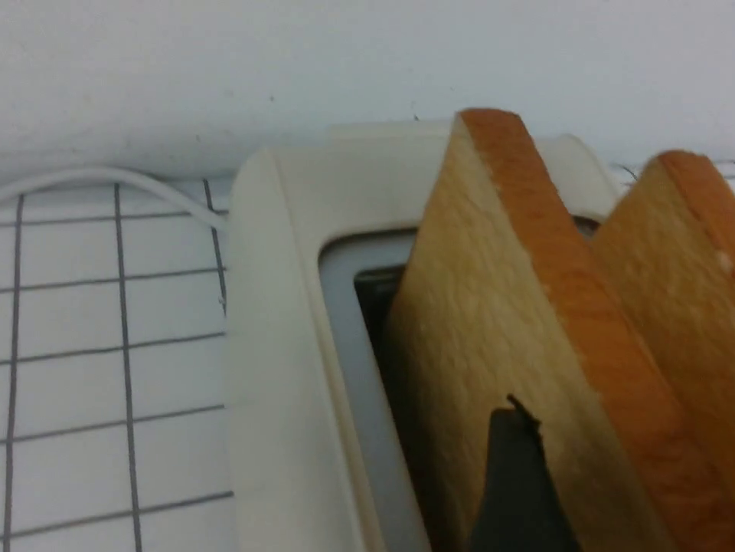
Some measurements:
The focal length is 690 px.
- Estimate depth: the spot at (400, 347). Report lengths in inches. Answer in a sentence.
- Seen from the camera, the spot at (400, 347) lies at a depth of 7.7 in.
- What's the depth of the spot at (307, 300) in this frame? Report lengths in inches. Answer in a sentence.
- From the look of it, the spot at (307, 300) is 6.9 in from the camera.
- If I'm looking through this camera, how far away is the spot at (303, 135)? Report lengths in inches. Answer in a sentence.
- The camera is separated from the spot at (303, 135) by 16.6 in.
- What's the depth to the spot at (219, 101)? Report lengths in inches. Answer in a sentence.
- The spot at (219, 101) has a depth from the camera of 15.1 in.
